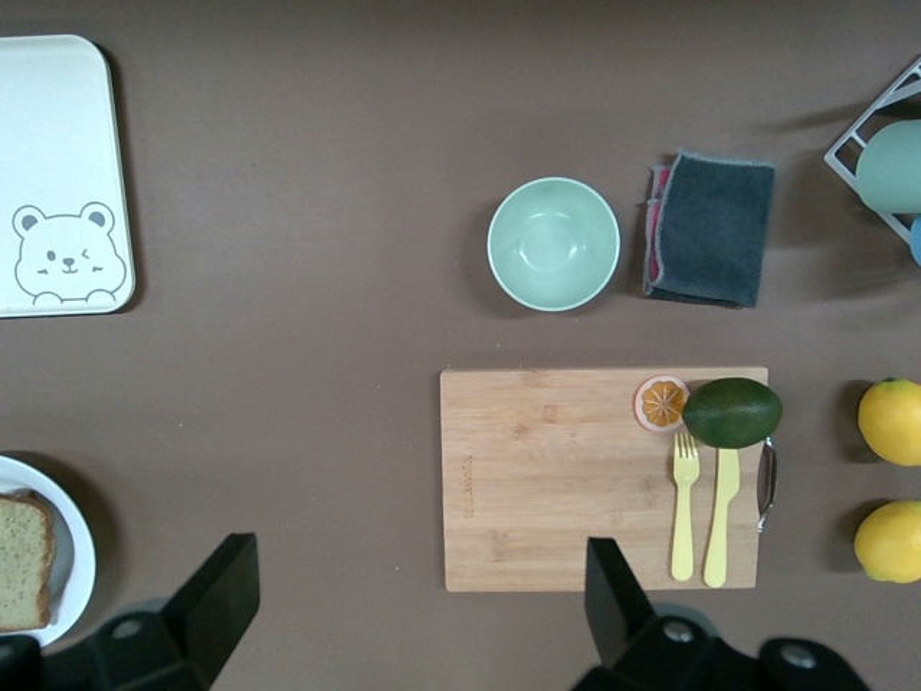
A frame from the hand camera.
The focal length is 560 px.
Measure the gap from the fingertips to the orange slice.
44.4 centimetres, roughly.
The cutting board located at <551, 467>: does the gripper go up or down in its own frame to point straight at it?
Go down.
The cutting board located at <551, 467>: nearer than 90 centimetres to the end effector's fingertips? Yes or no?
yes
